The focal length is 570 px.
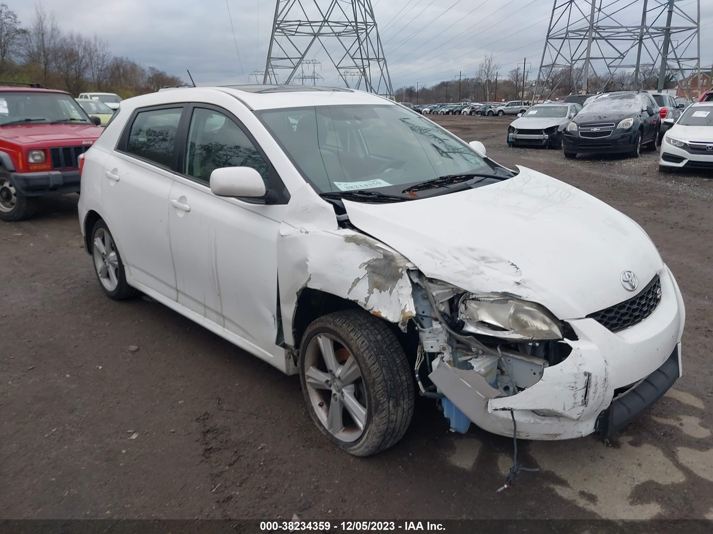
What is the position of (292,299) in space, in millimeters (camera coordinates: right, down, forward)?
(-337, 173, 2994)

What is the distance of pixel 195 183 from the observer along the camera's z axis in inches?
144

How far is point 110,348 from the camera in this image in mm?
4277

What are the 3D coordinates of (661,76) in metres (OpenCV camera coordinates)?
(19.88, -12.43, 36.97)

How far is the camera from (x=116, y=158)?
14.9 ft

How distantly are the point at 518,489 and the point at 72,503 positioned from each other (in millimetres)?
2097

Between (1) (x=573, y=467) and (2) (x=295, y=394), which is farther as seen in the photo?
(2) (x=295, y=394)

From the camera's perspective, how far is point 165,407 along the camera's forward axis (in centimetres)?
346

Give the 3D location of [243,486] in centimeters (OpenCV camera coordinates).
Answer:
(-55, 107, 275)

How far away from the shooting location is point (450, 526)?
8.09ft

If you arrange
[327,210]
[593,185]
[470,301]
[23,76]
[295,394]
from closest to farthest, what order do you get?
[470,301] < [327,210] < [295,394] < [593,185] < [23,76]

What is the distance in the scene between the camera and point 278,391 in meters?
3.62

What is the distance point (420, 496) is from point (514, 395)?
0.70 m

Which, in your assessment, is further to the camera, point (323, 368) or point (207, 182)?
point (207, 182)

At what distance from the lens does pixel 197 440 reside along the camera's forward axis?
10.2ft

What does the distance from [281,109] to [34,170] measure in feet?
20.7

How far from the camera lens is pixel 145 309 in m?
4.98

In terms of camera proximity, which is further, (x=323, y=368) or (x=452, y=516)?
(x=323, y=368)

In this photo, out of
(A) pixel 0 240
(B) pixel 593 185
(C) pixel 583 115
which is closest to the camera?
(A) pixel 0 240

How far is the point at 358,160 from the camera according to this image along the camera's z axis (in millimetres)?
3428

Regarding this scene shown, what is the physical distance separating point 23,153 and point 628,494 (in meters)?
8.54

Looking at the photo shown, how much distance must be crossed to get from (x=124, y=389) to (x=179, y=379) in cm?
35

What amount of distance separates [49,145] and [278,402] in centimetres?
676
